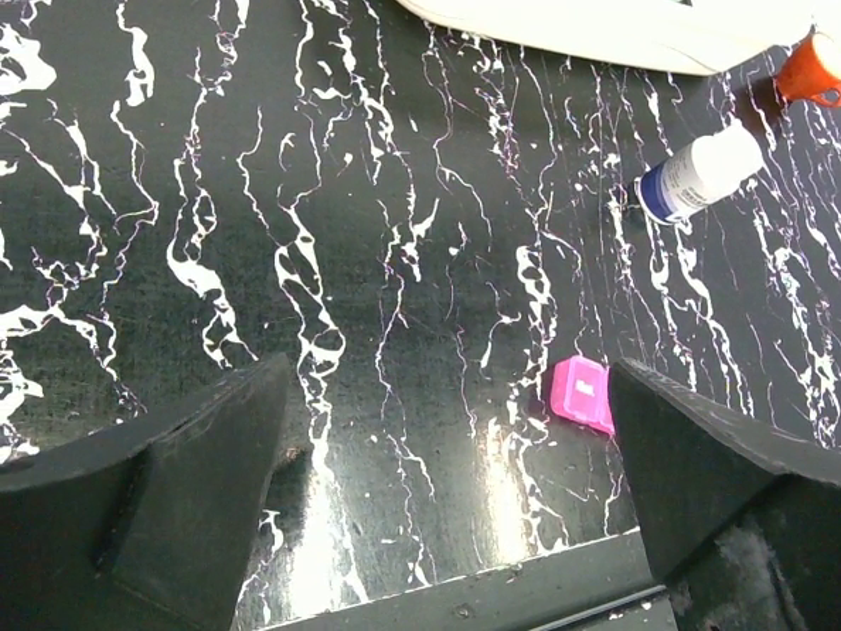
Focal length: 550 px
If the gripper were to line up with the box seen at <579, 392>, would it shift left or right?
right
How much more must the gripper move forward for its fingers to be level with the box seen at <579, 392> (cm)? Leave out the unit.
9.9
